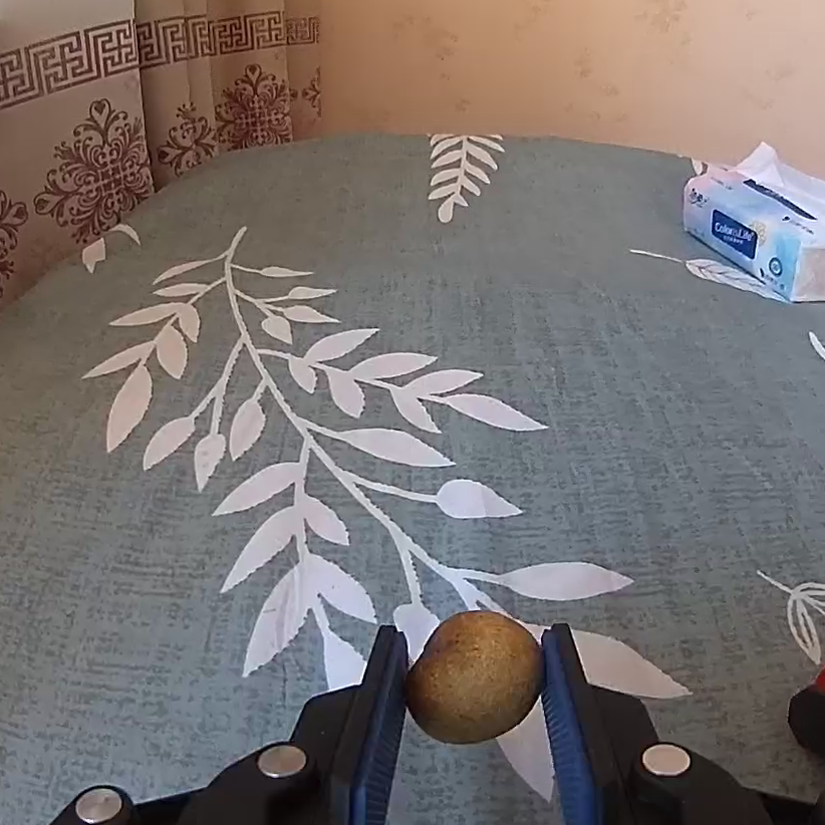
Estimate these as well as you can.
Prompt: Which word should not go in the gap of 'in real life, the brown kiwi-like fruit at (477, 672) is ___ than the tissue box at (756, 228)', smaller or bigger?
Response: bigger

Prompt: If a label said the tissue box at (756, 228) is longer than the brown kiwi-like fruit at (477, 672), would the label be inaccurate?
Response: no

